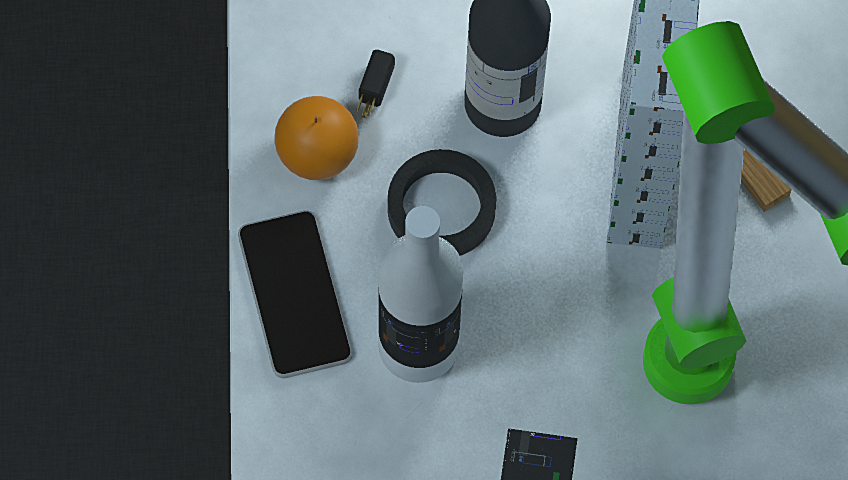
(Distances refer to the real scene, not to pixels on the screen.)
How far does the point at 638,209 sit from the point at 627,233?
0.198 ft

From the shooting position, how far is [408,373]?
10.204 feet

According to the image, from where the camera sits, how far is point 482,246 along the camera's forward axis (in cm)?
318.4

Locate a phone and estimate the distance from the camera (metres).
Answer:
(295, 294), 3.154 metres

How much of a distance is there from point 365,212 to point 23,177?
1.063 meters

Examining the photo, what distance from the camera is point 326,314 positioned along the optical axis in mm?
3146

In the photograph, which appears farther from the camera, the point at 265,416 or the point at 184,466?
the point at 184,466

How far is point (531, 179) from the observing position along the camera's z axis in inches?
126.45

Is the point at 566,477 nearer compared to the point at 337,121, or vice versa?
the point at 566,477

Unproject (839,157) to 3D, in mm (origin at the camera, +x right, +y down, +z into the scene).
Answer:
(324, -64, 2585)

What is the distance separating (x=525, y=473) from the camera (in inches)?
112.83

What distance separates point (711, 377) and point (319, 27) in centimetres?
53.2

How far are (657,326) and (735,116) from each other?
62.6 cm

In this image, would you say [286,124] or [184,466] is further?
[184,466]

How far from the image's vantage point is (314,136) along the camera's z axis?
123.87 inches

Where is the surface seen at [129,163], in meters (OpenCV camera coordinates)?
(-0.371, -0.096, 4.169)

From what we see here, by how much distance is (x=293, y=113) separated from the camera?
10.368 ft

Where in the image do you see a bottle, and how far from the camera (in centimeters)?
(420, 300), 294.9 centimeters

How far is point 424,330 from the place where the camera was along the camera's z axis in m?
3.003
